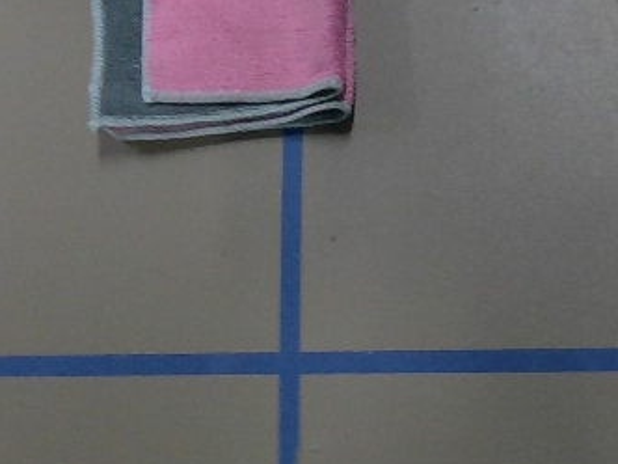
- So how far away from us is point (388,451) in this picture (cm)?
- Approximately 37.7 cm.
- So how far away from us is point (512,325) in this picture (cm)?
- Approximately 37.4 cm.
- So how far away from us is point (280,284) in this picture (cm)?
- Approximately 40.4 cm.
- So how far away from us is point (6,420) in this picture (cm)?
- Approximately 42.5 cm.
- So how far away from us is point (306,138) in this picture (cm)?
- Approximately 41.6 cm.
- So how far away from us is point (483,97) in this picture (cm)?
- Approximately 39.8 cm.
